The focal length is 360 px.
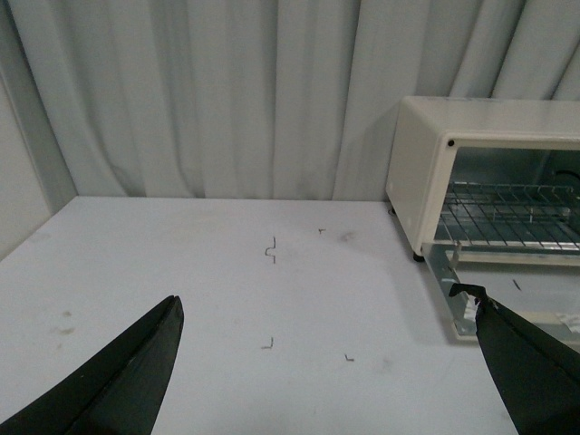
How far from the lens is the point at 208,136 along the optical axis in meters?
0.61

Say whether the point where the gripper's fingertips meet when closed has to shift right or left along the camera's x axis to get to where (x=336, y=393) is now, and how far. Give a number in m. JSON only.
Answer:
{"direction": "right", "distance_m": 0.037}

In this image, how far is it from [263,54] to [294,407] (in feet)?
1.57

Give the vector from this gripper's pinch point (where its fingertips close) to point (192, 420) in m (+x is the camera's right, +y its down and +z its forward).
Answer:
(-0.098, 0.159, 0.227)

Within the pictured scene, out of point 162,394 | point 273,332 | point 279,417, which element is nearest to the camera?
point 162,394

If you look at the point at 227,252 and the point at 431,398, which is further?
the point at 227,252

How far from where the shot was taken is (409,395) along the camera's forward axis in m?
0.35

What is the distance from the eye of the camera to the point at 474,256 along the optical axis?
0.46 metres

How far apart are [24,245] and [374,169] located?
0.59 metres

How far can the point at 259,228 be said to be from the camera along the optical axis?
61.5cm

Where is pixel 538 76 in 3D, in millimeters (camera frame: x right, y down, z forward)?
(386, -226, 555)

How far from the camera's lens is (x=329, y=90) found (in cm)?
57.1

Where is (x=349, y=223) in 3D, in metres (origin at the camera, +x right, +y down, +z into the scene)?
(0.104, 0.001, 0.634)

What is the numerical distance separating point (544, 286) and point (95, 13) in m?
0.73

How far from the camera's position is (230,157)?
636 mm

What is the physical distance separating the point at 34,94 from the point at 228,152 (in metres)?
0.32

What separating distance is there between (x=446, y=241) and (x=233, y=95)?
391mm

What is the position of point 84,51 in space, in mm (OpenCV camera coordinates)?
(-315, -264, 551)

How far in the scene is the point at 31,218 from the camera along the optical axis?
1.922 feet

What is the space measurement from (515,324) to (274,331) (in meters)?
0.36

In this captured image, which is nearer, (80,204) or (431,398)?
(431,398)

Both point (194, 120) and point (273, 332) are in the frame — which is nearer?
point (273, 332)

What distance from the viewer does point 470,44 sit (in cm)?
53.5

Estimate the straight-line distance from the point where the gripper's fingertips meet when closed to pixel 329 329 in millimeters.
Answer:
342

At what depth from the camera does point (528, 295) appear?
456mm

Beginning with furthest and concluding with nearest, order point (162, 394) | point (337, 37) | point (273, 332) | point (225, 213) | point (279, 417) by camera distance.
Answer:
point (225, 213) → point (337, 37) → point (273, 332) → point (279, 417) → point (162, 394)

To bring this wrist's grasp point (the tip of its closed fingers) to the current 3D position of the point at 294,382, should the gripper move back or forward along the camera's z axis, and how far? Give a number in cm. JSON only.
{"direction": "forward", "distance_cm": 26.2}
